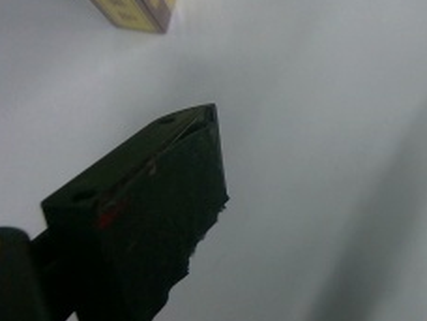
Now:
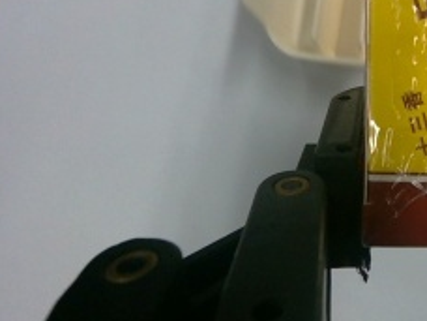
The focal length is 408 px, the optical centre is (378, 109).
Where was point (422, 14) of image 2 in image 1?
out of view
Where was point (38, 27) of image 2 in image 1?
out of view
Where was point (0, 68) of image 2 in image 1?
out of view
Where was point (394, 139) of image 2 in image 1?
out of view
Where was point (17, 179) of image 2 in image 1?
out of view
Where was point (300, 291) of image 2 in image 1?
on the gripper
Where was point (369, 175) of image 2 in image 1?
out of view
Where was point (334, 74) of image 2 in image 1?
out of view
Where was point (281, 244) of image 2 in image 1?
on the gripper
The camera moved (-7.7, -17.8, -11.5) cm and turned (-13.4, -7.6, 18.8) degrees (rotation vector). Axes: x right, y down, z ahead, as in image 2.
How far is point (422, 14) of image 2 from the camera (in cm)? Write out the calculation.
Match in image 1: out of view, so can't triangulate
Estimated depth ≈ 7.4 cm
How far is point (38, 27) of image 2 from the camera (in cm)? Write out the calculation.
Match in image 1: out of view, so can't triangulate
Estimated depth ≈ 33.2 cm
